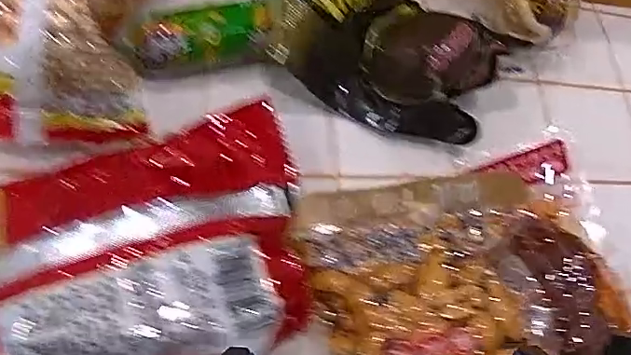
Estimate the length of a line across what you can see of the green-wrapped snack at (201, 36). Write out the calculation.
Physical span ≈ 2.3 cm
Endpoints: (197, 6), (206, 70)
Apparent span = √((206 − 197)² + (70 − 6)²) = 65 px
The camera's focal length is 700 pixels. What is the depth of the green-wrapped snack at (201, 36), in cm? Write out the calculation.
Depth = focal length × physical span / apparent span = 700 × 2.3 / 65 = 24.8 cm
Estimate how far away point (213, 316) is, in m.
0.189
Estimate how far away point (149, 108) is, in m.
0.241
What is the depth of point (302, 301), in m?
0.207
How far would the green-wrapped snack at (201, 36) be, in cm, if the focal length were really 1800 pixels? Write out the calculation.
Depth = focal length × physical span / apparent span = 1800 × 2.3 / 65 = 63.7 cm
